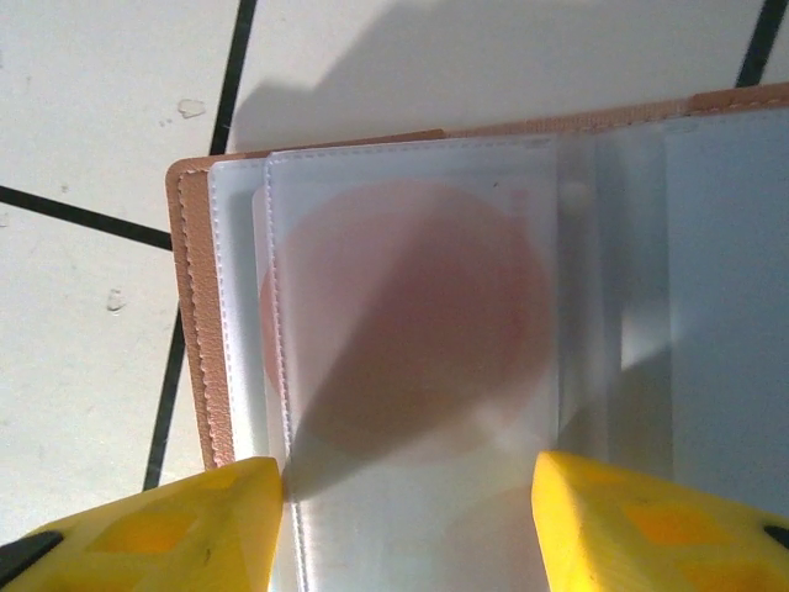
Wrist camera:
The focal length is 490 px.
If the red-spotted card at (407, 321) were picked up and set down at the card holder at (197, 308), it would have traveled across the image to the left.
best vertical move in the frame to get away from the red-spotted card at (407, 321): down
